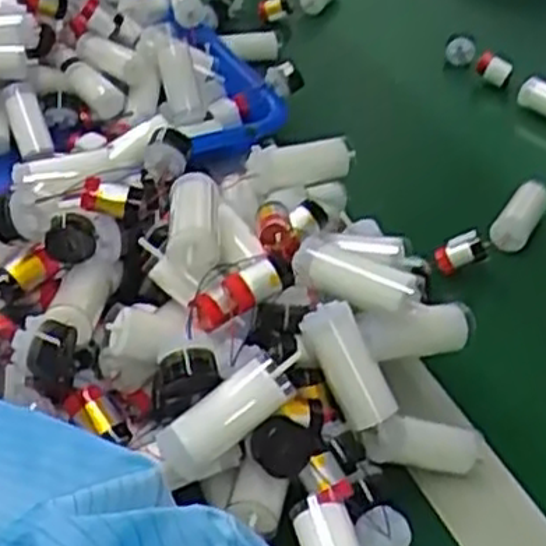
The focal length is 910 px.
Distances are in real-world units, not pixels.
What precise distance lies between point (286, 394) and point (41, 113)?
32.1 centimetres

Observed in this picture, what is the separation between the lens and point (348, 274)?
14.22 inches

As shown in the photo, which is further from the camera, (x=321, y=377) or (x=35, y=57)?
(x=35, y=57)

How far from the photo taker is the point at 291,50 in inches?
34.22

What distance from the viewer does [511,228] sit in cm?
52.7

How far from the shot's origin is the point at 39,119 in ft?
1.900

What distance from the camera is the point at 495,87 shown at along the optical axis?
2.305 ft

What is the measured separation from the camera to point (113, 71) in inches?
24.83

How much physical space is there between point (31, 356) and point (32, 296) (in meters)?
0.065

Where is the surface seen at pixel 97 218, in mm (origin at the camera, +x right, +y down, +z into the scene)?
(-75, -23, 387)

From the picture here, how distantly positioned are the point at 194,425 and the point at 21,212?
11.8 cm

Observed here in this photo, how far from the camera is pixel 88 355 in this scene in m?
0.375

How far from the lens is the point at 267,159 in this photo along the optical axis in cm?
44.9

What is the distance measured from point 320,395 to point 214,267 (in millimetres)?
67

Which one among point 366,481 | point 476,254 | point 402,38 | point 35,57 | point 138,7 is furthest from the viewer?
point 402,38

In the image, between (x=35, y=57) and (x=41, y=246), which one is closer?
(x=41, y=246)

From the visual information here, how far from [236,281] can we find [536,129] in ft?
1.353

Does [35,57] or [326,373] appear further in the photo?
[35,57]

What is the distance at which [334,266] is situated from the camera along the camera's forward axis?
36.7 centimetres

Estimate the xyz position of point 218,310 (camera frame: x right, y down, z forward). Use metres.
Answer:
(-0.022, 0.015, 0.362)

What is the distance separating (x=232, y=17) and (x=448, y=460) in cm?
49.0

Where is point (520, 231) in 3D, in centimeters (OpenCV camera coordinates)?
(14.3, -2.4, 52.9)

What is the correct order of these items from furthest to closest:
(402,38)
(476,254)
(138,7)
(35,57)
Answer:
(402,38), (138,7), (35,57), (476,254)
